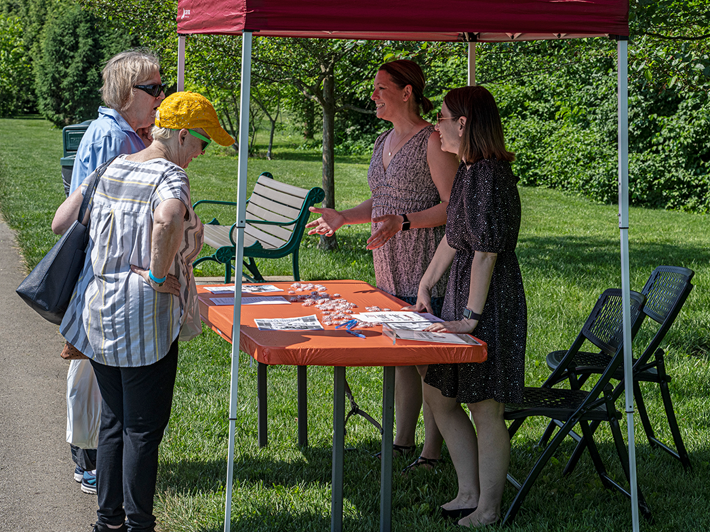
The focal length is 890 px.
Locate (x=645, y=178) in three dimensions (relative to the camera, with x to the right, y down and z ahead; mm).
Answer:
(6116, -1843, 18798)

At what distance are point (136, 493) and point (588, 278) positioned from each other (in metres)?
7.14

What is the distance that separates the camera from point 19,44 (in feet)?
144

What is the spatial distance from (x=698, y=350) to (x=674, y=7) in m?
2.77

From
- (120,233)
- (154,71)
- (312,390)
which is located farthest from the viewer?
(312,390)

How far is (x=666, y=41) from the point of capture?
8.19m

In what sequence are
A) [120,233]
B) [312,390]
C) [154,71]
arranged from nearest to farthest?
[120,233]
[154,71]
[312,390]

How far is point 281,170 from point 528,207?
7.05 metres

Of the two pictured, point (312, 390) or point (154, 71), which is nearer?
point (154, 71)

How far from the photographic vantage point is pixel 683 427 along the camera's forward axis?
5.42 meters

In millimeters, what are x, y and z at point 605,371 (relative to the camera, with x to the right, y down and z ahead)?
(1134, 475, 4049)

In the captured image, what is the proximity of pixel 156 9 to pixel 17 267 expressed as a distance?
3.94 meters

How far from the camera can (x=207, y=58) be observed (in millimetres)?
10615

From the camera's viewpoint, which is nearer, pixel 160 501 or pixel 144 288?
pixel 144 288

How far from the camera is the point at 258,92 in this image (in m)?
17.3

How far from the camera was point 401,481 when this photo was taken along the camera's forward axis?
14.6 feet

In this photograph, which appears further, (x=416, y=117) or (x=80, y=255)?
(x=416, y=117)

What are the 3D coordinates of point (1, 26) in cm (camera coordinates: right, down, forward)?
(-1802, -1222, 4437)

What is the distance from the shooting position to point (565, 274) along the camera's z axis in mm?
10034

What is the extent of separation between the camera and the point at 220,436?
16.6 feet

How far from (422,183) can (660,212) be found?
14854mm

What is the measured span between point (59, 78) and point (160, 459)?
34715mm

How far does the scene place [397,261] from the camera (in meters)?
4.53
